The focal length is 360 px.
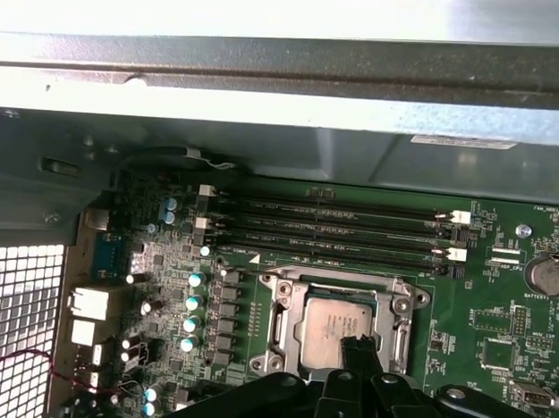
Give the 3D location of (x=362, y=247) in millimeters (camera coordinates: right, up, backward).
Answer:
(50, -23, -214)

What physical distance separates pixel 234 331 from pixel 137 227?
0.096 m

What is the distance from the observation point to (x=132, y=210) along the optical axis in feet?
0.789

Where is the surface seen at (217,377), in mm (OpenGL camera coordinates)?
(-40, -108, -224)

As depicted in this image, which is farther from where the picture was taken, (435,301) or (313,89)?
(435,301)

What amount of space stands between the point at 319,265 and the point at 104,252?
0.465 ft

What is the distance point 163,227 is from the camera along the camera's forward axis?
236 mm

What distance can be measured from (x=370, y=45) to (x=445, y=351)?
0.631ft

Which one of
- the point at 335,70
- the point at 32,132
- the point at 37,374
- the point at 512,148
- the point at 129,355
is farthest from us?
the point at 129,355

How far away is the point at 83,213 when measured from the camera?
0.711 ft

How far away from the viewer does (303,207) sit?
0.727 ft

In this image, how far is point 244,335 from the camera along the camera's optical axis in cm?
22.3

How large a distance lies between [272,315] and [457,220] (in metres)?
0.119

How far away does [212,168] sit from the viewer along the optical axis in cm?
22.5

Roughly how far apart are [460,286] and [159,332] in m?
0.191

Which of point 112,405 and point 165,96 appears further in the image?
point 112,405

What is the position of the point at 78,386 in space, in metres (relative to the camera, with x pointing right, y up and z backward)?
(-0.129, -0.114, -0.222)

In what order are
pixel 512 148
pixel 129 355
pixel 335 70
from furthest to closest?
pixel 129 355
pixel 512 148
pixel 335 70

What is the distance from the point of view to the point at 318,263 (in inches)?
8.57

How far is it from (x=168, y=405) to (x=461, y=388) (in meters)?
0.190

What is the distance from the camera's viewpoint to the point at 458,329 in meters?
0.203

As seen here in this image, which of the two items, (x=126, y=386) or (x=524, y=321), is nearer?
(x=524, y=321)

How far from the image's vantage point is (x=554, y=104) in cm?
6.7
